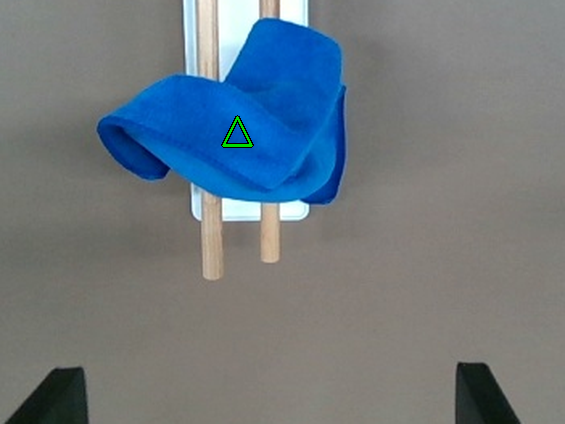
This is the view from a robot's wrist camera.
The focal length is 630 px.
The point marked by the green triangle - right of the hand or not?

no

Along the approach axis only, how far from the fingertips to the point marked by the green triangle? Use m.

0.218 metres

